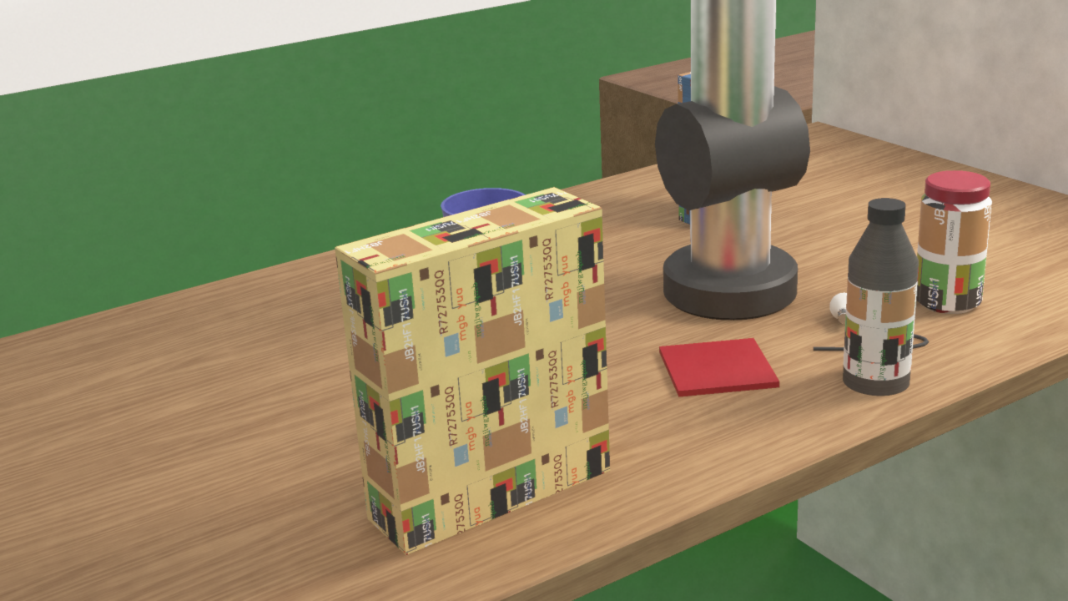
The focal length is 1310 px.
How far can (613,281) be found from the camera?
137.1 cm

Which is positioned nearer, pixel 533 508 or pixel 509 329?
pixel 509 329

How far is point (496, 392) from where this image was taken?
3.079ft

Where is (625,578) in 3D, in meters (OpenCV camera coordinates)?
(0.144, 0.439, 2.078)

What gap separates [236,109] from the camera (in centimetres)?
478.2

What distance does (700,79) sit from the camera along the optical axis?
121.5 cm

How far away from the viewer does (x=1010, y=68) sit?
1.559 meters

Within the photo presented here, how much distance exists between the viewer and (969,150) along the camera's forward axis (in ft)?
5.389

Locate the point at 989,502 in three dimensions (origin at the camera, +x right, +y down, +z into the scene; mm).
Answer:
(614, 272, 1771)

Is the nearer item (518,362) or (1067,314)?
(518,362)

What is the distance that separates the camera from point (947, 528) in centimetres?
185.2

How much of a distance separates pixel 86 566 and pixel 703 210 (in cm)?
64.3

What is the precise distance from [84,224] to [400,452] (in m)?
3.074

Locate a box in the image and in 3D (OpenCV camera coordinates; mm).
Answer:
(476, 363), at (-40, 44, 920)

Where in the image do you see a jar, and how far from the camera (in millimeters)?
(953, 241), 1223 millimeters

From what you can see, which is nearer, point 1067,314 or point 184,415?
point 184,415

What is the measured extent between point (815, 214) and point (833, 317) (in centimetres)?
28.2

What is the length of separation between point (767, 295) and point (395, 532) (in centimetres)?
48.5

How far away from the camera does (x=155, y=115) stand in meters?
4.765
